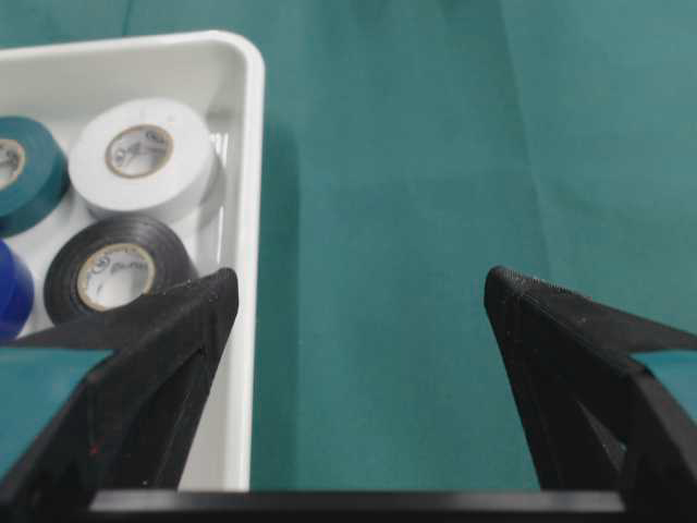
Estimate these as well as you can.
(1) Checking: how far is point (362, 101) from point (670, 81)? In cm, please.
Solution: 17.4
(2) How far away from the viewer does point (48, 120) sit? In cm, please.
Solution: 40.8
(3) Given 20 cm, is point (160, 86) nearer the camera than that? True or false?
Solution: False.
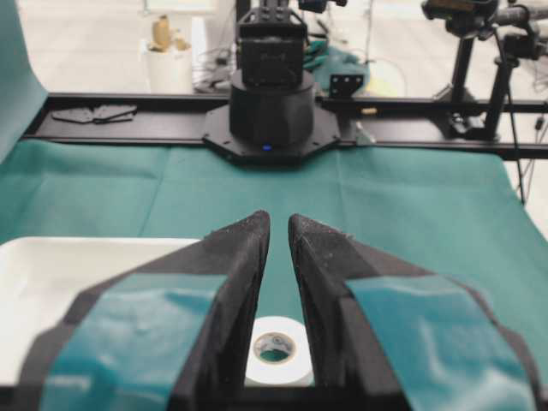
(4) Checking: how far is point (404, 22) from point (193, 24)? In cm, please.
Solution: 158.8
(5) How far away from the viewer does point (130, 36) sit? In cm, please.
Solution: 357.5
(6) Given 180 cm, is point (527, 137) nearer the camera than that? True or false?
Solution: True.
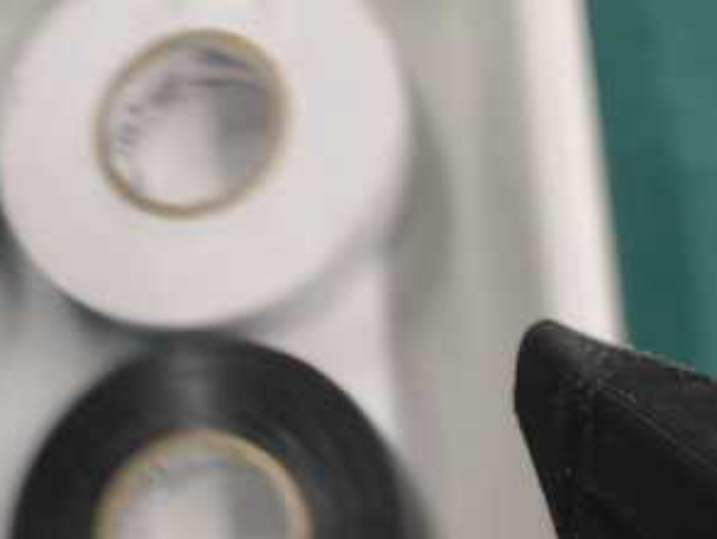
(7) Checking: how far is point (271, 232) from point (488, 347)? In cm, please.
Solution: 4.3
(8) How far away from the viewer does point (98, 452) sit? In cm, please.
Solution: 26.6
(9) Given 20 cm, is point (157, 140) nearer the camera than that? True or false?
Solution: False.
